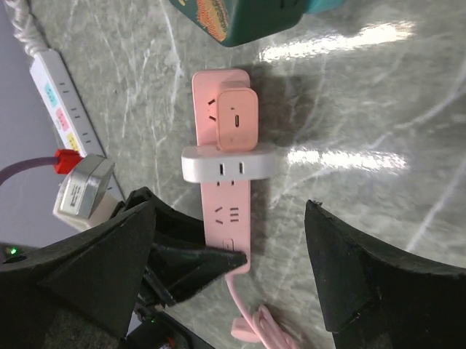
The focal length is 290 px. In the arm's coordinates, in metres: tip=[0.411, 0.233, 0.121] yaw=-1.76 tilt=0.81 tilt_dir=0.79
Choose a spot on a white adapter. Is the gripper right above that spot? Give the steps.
White adapter: pixel (204, 163)
Where the gripper would land: (322, 150)
Offset right in the picture ≈ -0.041 m
Offset up in the picture ≈ 0.005 m (as if seen from straight overhead; perspective puts the point's pixel below the landing spot)
Picture right, in the arm's axes = (cos(yaw), sin(yaw)) = (cos(-1.76), sin(-1.76)) = (-0.188, -0.982)
Picture up, in the arm's axes = (-sin(yaw), cos(yaw)) = (0.982, -0.188)
Move = offset right × picture right + offset up × picture up = -0.041 × (-0.188, -0.982) + 0.005 × (0.982, -0.188) = (0.013, 0.039) m
New position = tip + move = (0.411, 0.233) + (0.013, 0.039) = (0.424, 0.272) m
Length of the move = √(0.013² + 0.039²) = 0.041 m
Lined up (within 0.02 m)? 0.041 ≥ 0.02, so no
